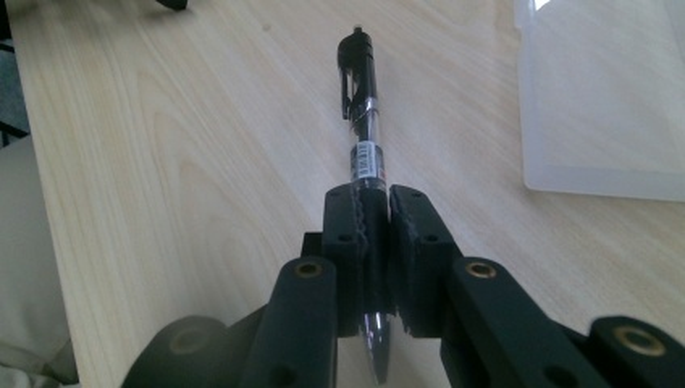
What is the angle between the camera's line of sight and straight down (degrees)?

Roughly 29°

